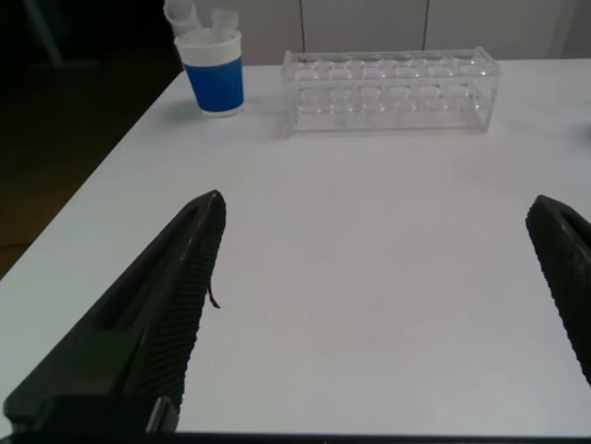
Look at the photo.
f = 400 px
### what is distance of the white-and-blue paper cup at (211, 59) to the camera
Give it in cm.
46.0 centimeters

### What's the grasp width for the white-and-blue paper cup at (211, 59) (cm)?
6.4 centimeters

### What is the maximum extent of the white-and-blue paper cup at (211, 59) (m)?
0.101 meters

